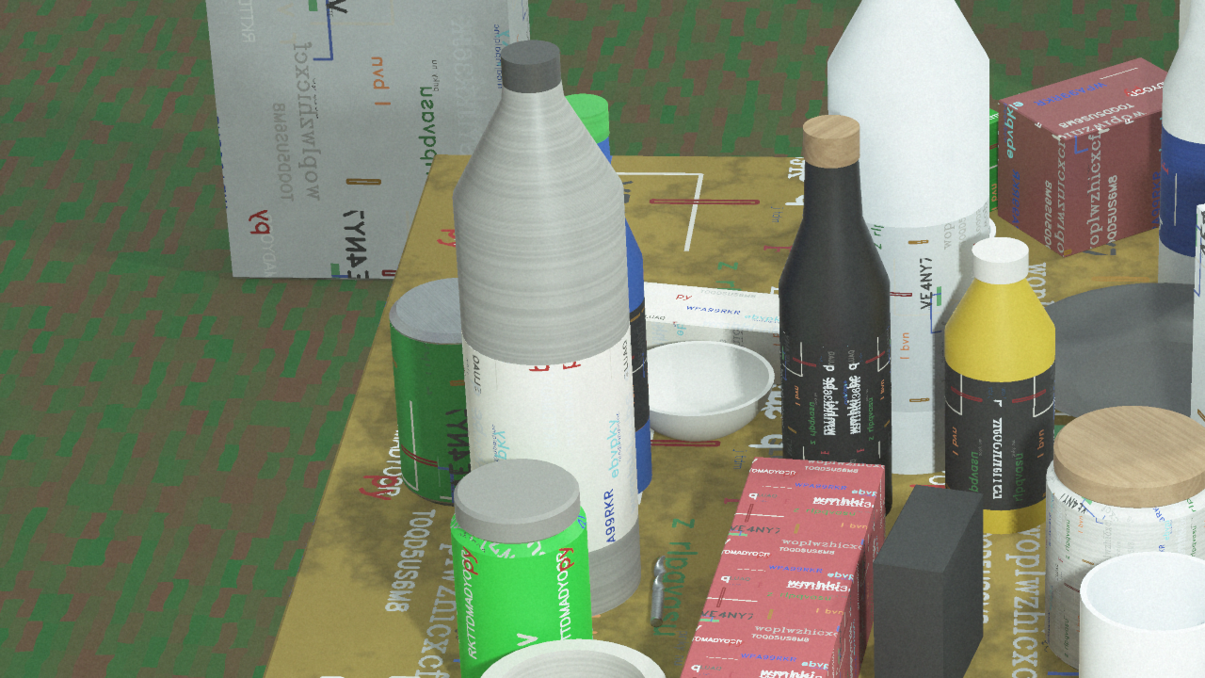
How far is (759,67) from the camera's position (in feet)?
14.38

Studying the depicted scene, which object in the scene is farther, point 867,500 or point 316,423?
point 316,423

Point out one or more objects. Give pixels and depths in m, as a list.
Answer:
- bowl (705,389): 2.333 m

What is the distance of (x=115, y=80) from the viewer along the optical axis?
4.43m

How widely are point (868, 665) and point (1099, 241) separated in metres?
0.49

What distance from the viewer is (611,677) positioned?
2019 mm

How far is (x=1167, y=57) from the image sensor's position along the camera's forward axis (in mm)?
4358

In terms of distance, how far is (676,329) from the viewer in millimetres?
2349

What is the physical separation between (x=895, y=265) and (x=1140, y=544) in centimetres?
25.6

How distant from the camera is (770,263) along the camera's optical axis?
248.6cm

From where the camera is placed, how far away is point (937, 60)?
2143 millimetres

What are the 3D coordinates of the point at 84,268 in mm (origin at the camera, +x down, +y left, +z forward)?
(-70, 520, 4026)

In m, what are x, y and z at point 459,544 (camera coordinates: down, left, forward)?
(0.104, 0.072, 2.024)

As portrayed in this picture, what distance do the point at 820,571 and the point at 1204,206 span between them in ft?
0.92

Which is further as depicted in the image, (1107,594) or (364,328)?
(364,328)

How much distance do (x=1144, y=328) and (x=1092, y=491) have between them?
1.255ft

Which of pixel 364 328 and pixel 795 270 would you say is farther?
pixel 364 328

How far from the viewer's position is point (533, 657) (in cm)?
201.4
